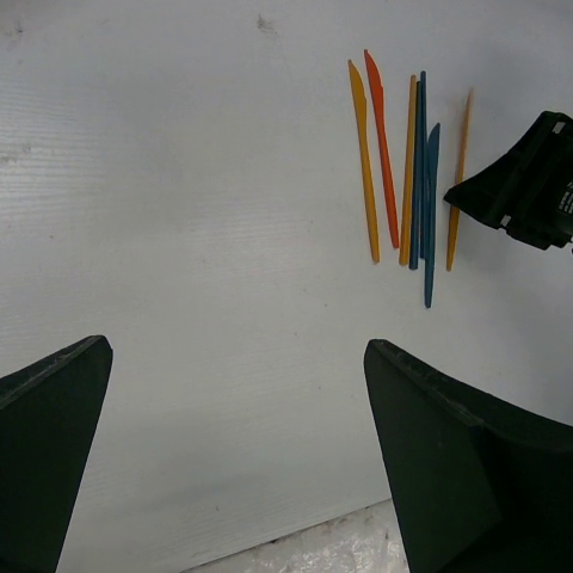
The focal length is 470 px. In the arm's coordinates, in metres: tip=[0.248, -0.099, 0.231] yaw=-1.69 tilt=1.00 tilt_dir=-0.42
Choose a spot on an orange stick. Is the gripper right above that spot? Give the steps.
Orange stick: at (374, 78)
Where the gripper would land: (125, 328)
Offset right in the picture ≈ 0.223 m
Offset up in the picture ≈ 0.234 m
Picture right, in the arm's axes = (cos(yaw), sin(yaw)) = (cos(-1.69), sin(-1.69)) = (-0.119, -0.993)
Picture up, in the arm's axes = (-sin(yaw), cos(yaw)) = (0.993, -0.119)
Move = offset right · picture right + offset up · picture up = 0.223 · (-0.119, -0.993) + 0.234 · (0.993, -0.119) = (0.206, -0.249) m
Target = tip + move = (0.248, -0.099) + (0.206, -0.249) = (0.454, -0.348) m
Length of the move = √(0.206² + (-0.249)²) = 0.323 m
Lined up (within 0.02 m)? 0.323 ≥ 0.02, so no
